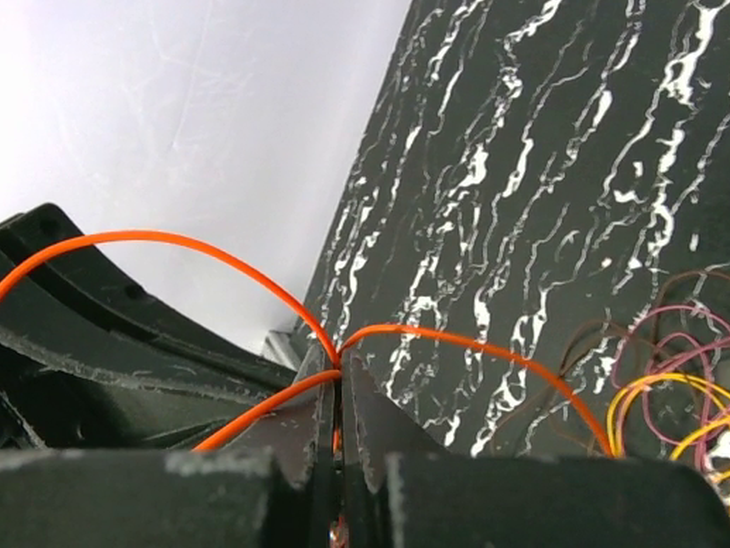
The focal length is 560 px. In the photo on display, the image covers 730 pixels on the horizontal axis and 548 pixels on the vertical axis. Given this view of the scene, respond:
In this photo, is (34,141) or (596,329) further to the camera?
(34,141)

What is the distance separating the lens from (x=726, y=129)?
347 millimetres

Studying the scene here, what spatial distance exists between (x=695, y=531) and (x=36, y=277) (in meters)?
0.17

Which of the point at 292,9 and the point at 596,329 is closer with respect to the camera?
the point at 596,329

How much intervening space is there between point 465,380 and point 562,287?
0.401ft

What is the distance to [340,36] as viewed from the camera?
731 mm

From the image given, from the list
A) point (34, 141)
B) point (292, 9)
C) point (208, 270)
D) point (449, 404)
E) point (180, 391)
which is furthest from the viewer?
point (208, 270)

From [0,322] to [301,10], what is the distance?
0.66 meters

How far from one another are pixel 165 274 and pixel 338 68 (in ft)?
1.20

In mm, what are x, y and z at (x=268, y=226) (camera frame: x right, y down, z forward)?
(-138, -67, 790)

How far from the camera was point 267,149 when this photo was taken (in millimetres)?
746

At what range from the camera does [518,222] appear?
1.554 feet

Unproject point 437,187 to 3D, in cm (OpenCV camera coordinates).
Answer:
(7.3, -8.9, 57.4)

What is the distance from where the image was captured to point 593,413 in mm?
382

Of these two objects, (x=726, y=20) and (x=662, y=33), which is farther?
(x=662, y=33)

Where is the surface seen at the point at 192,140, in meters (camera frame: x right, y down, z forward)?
(-0.219, -0.170, 0.698)

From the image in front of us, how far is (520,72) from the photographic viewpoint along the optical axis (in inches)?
19.91

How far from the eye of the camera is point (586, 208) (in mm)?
420

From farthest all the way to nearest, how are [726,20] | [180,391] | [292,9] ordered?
[292,9]
[726,20]
[180,391]

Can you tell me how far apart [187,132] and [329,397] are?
2.158 feet

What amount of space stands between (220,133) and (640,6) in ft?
1.60

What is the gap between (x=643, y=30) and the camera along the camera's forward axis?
410 mm

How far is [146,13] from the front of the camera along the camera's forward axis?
24.49 inches
